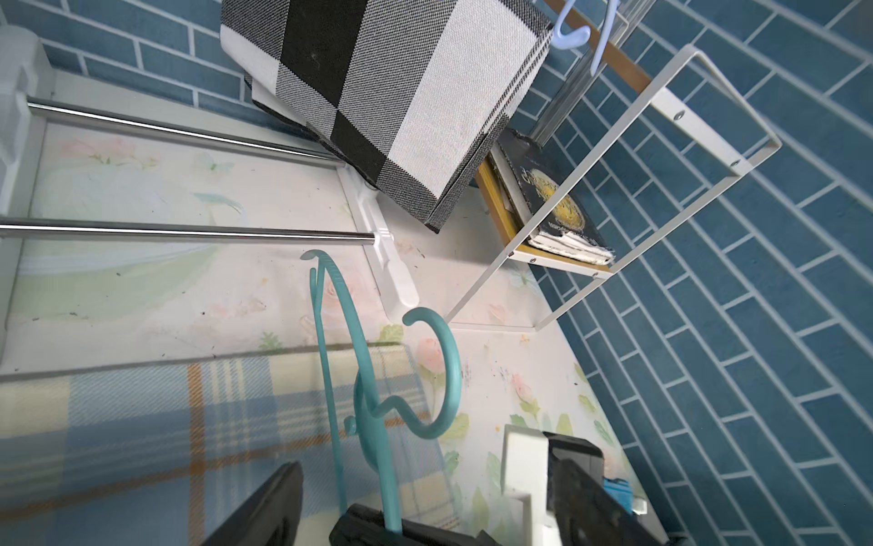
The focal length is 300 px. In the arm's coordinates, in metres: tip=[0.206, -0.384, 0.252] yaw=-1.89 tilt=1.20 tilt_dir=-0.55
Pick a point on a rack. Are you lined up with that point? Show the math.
Rack: at (656, 95)
Spot straight below the gripper: (285, 517)
Offset right in the image ~ 0.143 m
Offset up in the image ~ 0.230 m
Image right, in the arm's axes = (cos(yaw), sin(yaw)) = (cos(-1.89), sin(-1.89)) = (-0.314, -0.949)
Image up, in the arm's axes = (-sin(yaw), cos(yaw)) = (0.949, -0.314)
Move = offset right * image right + offset up * image up = 0.143 * (-0.314, -0.949) + 0.230 * (0.949, -0.314) = (0.173, -0.208) m
Target = tip + move = (0.206, -0.384) + (0.173, -0.208) = (0.379, -0.592) m
Distance to move = sqrt(0.173**2 + (-0.208)**2) = 0.271 m
Lined up (within 0.02 m)? 0.271 >= 0.02, so no
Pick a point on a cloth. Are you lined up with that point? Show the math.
Cloth: at (407, 78)
Spot straight below the gripper: (285, 517)
Offset right in the image ~ -0.013 m (measured parallel to the ground, though from here the point appears right of the landing spot)
Offset up in the image ~ 0.315 m
Image right, in the arm's axes = (cos(yaw), sin(yaw)) = (cos(-1.89), sin(-1.89)) = (-0.314, -0.949)
Image up, in the arm's axes = (-sin(yaw), cos(yaw)) = (0.949, -0.314)
Move = offset right * image right + offset up * image up = -0.013 * (-0.314, -0.949) + 0.315 * (0.949, -0.314) = (0.303, -0.087) m
Target = tip + move = (0.206, -0.384) + (0.303, -0.087) = (0.509, -0.471) m
Distance to move = sqrt(0.303**2 + (-0.087)**2) = 0.315 m
Lined up (within 0.02 m)? 0.315 >= 0.02, so no
